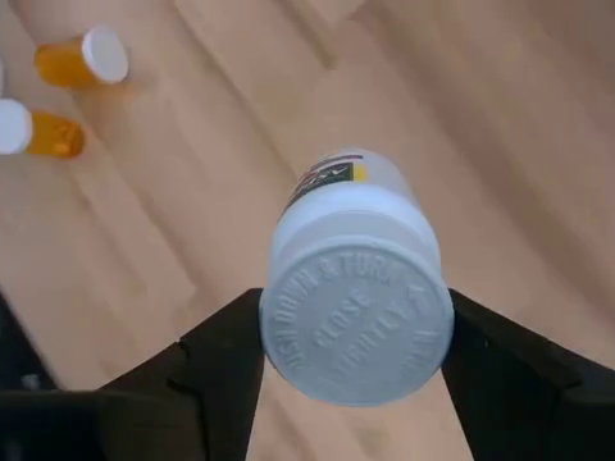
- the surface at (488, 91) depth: 313 millimetres
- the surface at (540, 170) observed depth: 306 millimetres
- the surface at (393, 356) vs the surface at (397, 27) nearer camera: The surface at (393, 356)
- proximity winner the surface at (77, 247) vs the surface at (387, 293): The surface at (387, 293)
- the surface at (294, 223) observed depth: 100 millimetres
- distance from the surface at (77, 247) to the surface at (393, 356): 411 millimetres
